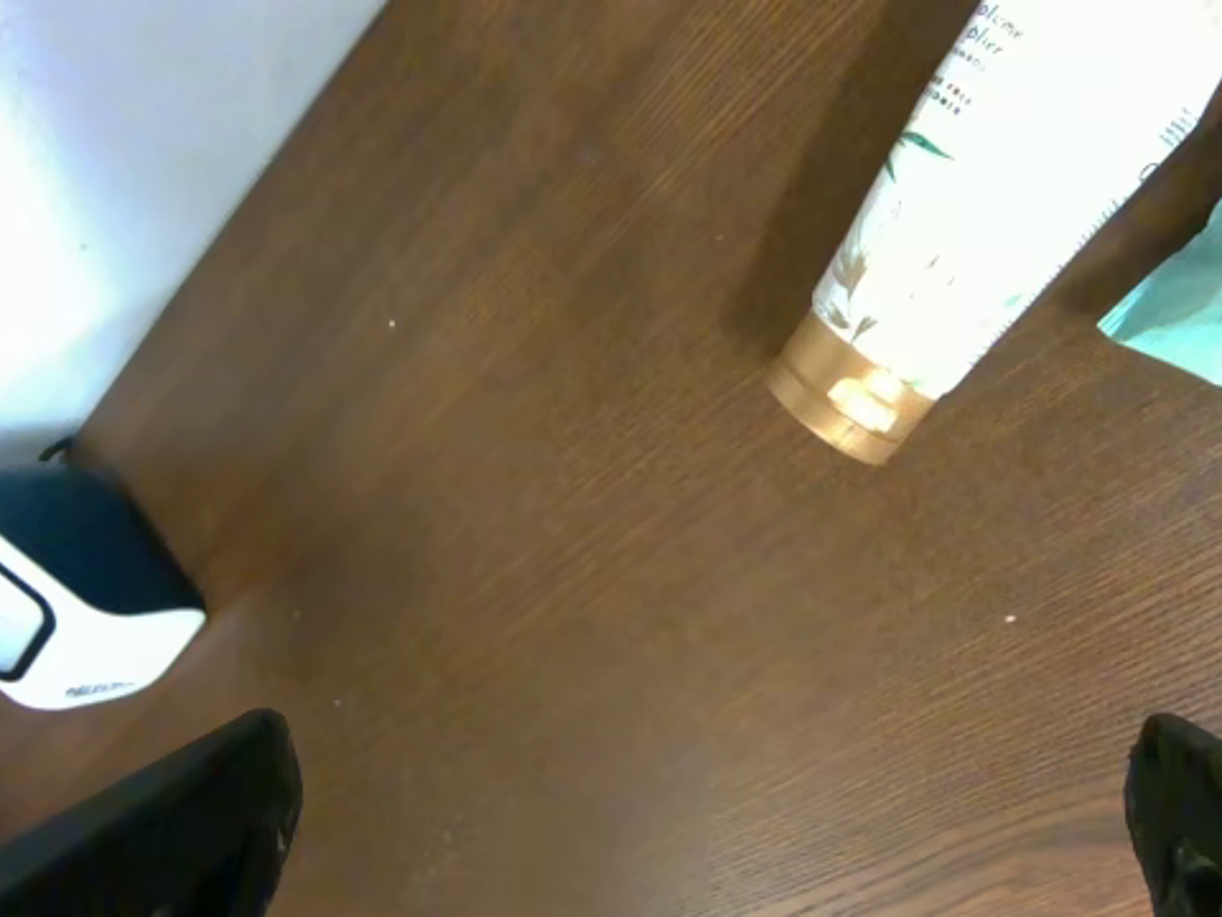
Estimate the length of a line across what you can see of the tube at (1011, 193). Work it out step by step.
Actual size ≈ 6.0 cm
Edges: (917, 107), (1076, 254)
Size in the image = √((1076 - 917)² + (254 - 107)²) = 217 px
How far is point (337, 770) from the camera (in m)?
0.417
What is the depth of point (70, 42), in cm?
28.6
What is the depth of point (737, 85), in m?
0.288
